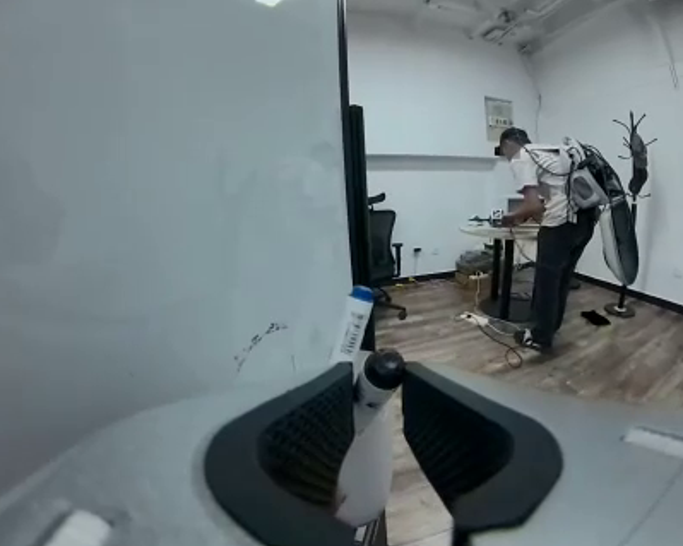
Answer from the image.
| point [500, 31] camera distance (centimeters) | 184 |
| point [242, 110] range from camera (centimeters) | 11 |
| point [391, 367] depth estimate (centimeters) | 10 |
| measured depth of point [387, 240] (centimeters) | 242 |
